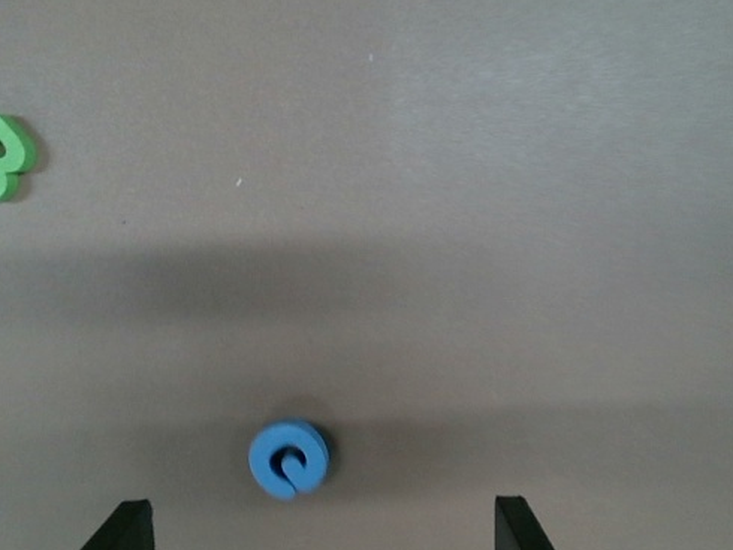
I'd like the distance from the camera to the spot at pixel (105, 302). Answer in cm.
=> ~23.1 cm
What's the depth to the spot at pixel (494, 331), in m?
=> ~0.225 m
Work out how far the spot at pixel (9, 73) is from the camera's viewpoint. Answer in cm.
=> ~22.0 cm
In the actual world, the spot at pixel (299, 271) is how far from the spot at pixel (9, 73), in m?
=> ~0.133 m
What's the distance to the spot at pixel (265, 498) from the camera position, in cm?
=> ~24.0 cm
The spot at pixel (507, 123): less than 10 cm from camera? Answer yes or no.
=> no
